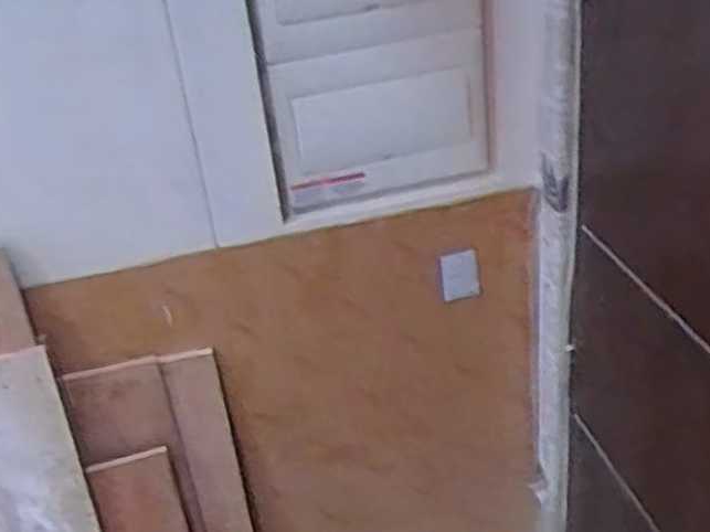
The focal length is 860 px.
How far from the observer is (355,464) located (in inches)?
68.49

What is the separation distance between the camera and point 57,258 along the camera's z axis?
147.0 centimetres

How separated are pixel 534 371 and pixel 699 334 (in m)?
0.433

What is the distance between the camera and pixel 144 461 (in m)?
1.515

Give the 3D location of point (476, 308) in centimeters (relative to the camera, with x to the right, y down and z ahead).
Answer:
(22.5, 7.9, 159.2)

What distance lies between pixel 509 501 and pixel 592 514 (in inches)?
6.92

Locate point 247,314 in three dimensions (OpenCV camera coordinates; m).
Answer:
(-0.186, 0.083, 1.483)

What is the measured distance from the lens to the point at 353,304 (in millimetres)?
1505

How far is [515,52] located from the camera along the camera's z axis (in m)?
1.383

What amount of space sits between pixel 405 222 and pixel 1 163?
0.669m

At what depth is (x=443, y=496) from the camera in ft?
5.930

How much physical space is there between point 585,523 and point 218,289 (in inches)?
35.39

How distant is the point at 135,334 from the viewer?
146.8 centimetres

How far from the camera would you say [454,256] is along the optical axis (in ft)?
4.968

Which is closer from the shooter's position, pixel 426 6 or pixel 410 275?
pixel 426 6

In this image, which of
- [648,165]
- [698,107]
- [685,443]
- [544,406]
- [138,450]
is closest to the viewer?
[698,107]

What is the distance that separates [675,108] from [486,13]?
1.196 feet

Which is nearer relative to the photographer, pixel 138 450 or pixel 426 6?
pixel 426 6

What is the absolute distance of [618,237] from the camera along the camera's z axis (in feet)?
4.501

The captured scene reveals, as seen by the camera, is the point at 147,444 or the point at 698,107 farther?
the point at 147,444

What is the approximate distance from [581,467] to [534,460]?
0.101 metres

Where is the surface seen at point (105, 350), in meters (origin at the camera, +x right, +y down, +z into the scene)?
(-0.430, 0.145, 1.470)

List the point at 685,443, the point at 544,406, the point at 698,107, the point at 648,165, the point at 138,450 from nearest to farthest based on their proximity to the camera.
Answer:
the point at 698,107 < the point at 648,165 < the point at 685,443 < the point at 138,450 < the point at 544,406
